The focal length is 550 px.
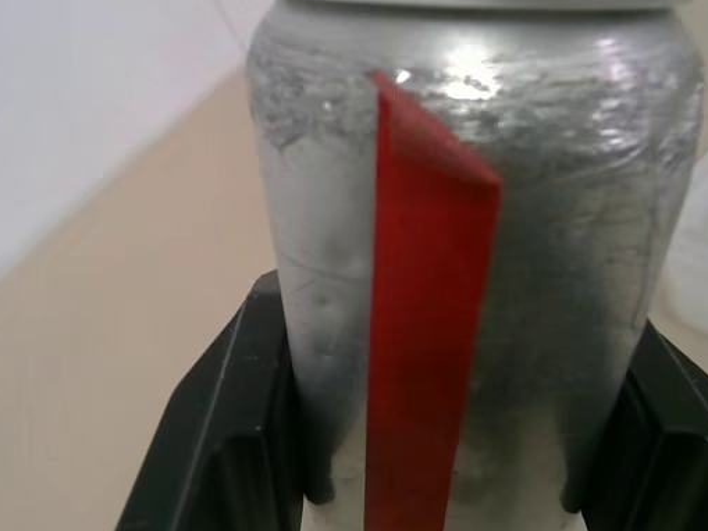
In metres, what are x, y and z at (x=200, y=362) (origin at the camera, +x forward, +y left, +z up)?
(0.068, 0.019, -0.012)

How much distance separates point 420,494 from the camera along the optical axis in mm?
66

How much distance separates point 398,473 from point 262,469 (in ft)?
0.052

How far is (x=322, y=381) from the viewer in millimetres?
63

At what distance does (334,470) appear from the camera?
0.070m

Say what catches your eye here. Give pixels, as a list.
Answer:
- jar (481,257)

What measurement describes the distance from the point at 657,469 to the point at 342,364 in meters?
0.038

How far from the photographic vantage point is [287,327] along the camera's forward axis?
67mm

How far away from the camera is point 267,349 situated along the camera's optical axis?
6.8cm

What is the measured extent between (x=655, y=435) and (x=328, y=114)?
1.96 inches

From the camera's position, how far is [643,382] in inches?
2.50

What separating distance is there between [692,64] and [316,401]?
5.6cm

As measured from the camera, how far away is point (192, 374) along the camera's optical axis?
0.218 ft

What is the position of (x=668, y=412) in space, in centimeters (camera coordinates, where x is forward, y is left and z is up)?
(6.0, -3.5, -1.6)

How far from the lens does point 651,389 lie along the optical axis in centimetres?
6.3
